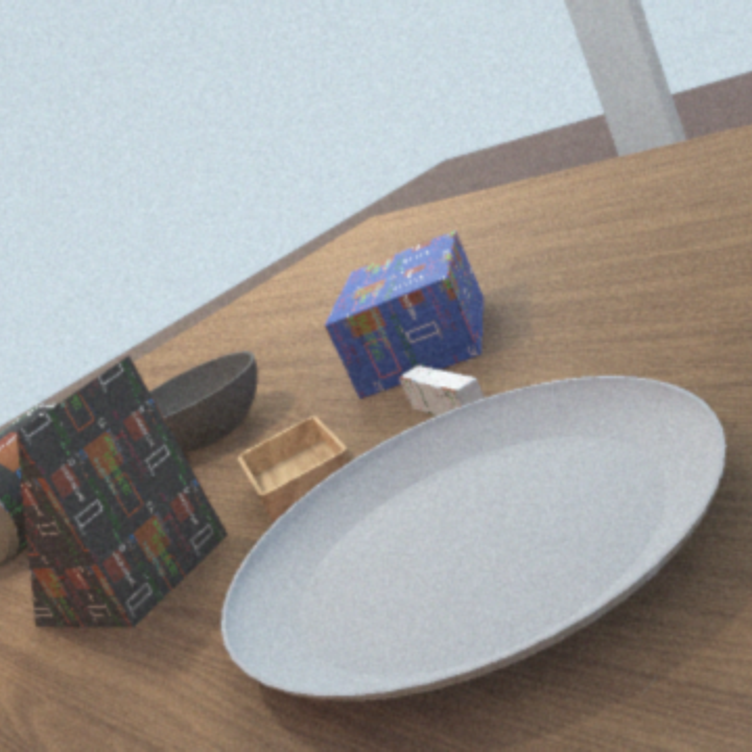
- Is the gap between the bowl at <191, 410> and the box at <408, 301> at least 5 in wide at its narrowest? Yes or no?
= No.
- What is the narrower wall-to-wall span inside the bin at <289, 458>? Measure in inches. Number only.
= 2
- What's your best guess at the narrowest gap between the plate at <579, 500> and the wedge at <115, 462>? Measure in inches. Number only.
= 3
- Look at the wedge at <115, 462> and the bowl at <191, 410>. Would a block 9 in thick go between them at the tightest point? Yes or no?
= No.
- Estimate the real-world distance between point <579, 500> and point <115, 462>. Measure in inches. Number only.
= 9
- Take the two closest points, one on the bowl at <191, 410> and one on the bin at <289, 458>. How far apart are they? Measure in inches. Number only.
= 3
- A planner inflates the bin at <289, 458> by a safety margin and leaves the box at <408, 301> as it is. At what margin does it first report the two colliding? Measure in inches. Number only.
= 2
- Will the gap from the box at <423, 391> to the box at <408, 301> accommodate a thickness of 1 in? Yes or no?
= Yes.
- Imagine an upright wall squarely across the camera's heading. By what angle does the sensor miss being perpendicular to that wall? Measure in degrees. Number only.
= 73
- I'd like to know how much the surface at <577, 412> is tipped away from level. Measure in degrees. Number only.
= 26
